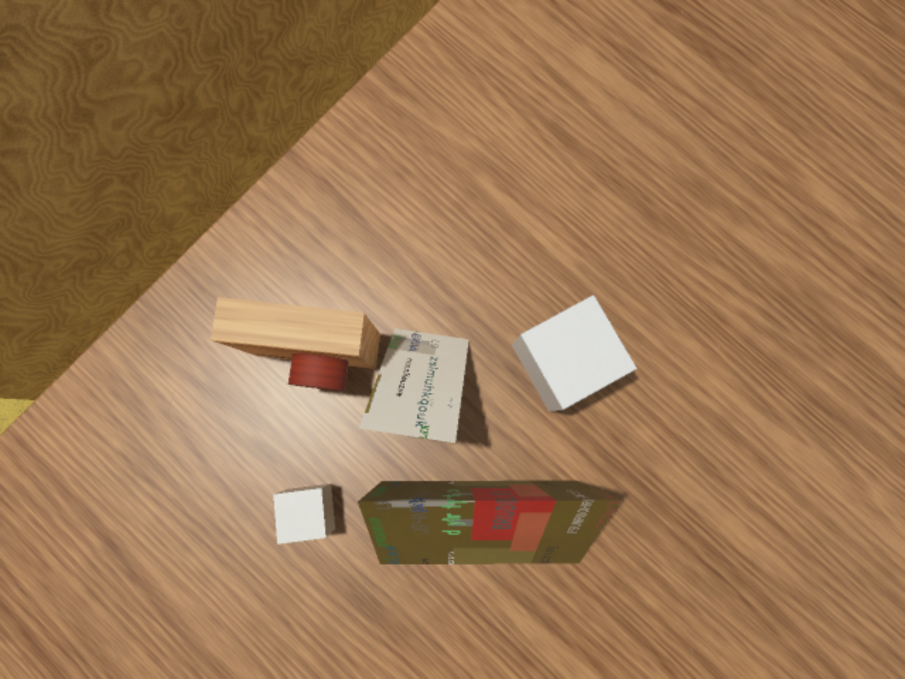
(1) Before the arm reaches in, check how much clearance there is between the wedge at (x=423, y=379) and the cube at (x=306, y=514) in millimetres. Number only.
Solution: 47
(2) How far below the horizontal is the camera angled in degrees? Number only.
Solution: 82
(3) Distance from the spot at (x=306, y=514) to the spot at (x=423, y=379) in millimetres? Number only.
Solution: 105
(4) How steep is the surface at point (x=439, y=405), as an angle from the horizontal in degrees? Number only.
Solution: 52
